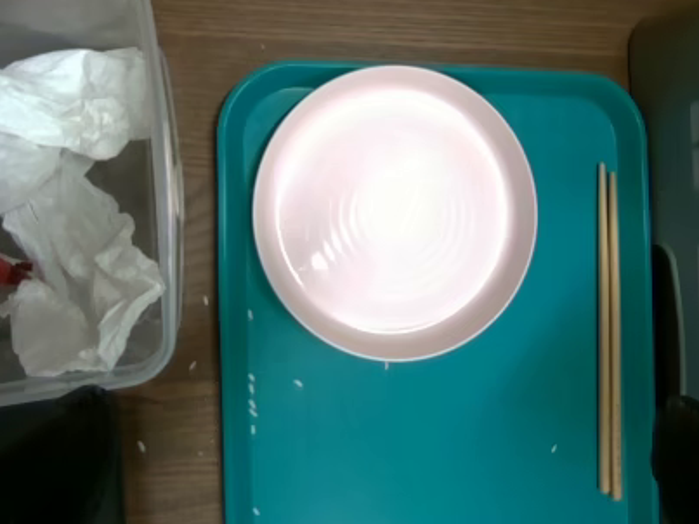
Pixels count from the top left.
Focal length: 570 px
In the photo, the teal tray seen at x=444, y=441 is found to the right of the gripper.
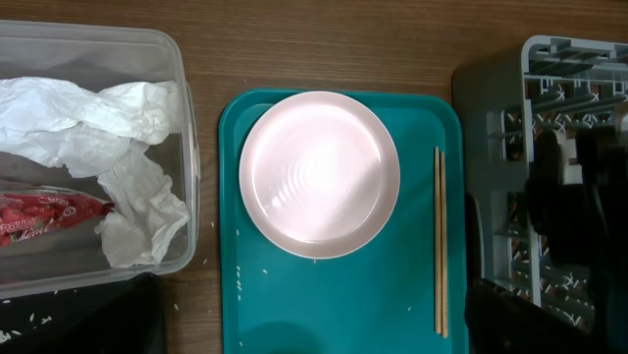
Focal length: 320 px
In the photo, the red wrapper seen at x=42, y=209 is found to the left of the gripper.
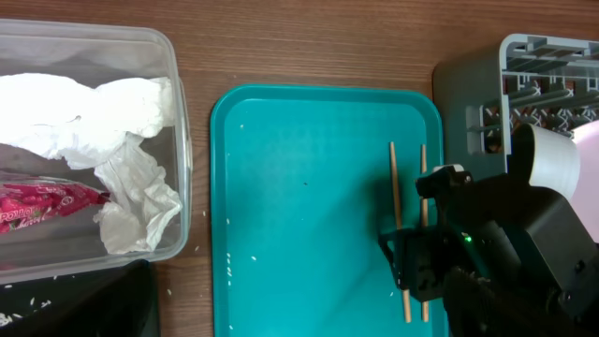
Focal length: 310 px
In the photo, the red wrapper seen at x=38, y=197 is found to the left of the gripper.
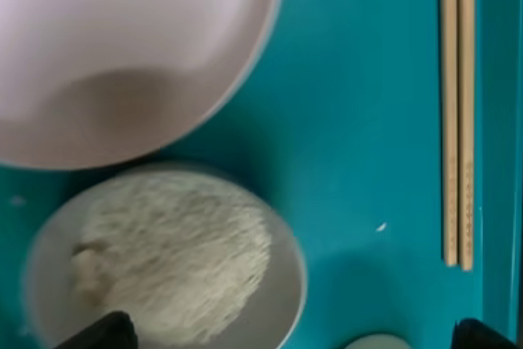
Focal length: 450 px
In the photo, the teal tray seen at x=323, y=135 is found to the right of the gripper.
